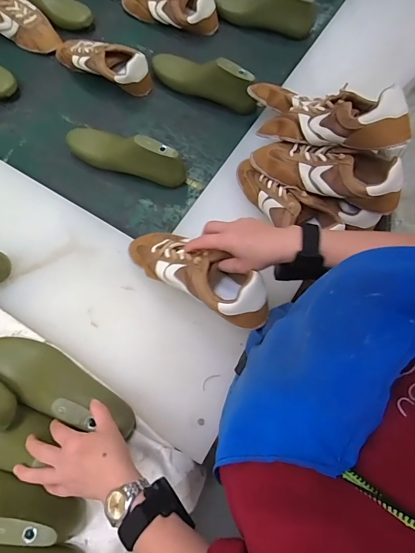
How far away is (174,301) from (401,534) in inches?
19.27

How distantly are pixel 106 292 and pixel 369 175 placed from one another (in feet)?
1.61

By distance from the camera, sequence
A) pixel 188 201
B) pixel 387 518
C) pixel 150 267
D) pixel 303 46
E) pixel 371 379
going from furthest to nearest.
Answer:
pixel 303 46
pixel 188 201
pixel 150 267
pixel 371 379
pixel 387 518

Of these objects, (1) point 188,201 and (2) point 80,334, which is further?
(1) point 188,201

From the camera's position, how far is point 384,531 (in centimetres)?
15.4

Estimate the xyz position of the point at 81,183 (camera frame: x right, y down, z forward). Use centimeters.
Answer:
(-26.0, -19.2, 74.2)

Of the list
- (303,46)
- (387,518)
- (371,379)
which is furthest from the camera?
(303,46)

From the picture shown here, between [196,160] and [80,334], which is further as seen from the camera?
[196,160]

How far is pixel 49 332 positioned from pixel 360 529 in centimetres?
53.6

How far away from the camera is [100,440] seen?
1.417 ft

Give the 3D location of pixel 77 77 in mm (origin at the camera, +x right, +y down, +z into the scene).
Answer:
(-310, -474, 851)

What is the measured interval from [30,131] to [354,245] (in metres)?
0.74

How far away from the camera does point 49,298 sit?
0.61 metres

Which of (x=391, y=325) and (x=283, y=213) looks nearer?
(x=391, y=325)

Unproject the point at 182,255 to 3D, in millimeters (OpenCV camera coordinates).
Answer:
(-36, -30, 521)

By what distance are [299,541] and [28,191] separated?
69.8cm

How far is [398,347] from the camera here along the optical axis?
8.19 inches

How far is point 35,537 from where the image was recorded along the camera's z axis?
42.6cm

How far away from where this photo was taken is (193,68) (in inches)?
31.30

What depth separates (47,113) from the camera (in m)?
0.82

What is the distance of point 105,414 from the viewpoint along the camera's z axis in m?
0.47

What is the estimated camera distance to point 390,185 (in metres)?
0.54

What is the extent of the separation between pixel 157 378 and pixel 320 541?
412 mm
